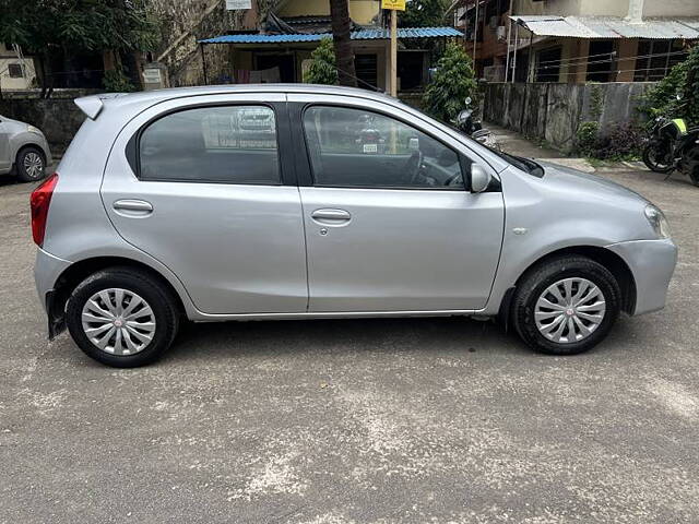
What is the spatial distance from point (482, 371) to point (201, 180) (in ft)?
6.85

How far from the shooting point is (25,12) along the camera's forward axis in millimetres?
11250

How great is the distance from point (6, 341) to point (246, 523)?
274 centimetres

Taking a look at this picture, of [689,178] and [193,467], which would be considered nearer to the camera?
[193,467]

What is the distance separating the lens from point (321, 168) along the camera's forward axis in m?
3.60

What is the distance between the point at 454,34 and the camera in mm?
16375

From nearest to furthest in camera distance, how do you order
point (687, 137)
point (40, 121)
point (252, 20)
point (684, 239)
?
point (684, 239) → point (687, 137) → point (40, 121) → point (252, 20)

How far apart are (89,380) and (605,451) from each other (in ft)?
9.78

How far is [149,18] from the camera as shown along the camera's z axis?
1353 centimetres

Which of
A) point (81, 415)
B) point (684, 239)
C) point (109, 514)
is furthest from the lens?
point (684, 239)

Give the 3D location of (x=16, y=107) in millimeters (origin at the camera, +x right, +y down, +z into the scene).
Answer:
(-7574, -3520, 13430)

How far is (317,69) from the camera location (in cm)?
1227

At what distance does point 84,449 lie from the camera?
298cm

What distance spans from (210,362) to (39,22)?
1069 cm

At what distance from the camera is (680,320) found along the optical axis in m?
4.42

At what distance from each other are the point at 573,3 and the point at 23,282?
16.1 m

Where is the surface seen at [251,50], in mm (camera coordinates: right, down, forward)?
(-3142, -6792, 18953)

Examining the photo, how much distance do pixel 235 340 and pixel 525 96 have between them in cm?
1332

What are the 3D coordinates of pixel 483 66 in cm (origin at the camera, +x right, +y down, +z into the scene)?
(722, -1058, 3183)

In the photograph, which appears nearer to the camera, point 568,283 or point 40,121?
point 568,283

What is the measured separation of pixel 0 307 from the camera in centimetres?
487

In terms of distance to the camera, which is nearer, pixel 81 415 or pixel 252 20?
pixel 81 415

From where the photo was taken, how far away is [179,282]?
11.9ft
